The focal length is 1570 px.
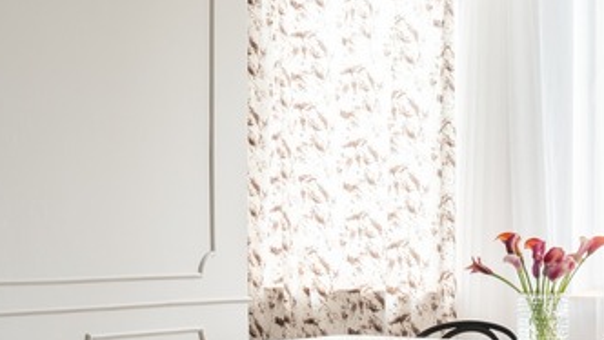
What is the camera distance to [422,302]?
6.72m

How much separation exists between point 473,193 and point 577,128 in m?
0.53

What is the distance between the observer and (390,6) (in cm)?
681

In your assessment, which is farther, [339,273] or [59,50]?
[339,273]

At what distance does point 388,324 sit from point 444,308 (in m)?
0.30

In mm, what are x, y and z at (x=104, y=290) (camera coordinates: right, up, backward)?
(-721, -439, -5689)

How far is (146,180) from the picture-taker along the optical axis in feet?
19.3

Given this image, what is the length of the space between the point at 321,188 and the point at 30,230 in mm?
1928

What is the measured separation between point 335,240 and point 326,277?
17 cm

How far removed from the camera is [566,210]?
6.34 m

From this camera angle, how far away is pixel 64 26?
219 inches

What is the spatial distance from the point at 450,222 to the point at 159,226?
1375mm

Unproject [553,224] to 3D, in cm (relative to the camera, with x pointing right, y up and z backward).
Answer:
(101, -22, -636)

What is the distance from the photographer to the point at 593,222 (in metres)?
6.28

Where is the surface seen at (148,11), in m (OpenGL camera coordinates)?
(-0.58, 0.60, -5.91)

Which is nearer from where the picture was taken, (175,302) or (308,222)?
(175,302)

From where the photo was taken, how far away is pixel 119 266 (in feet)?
18.9

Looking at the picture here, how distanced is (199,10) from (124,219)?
3.01ft

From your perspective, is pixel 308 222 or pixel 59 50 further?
pixel 308 222

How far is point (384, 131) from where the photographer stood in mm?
6835

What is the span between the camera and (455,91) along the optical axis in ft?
21.8
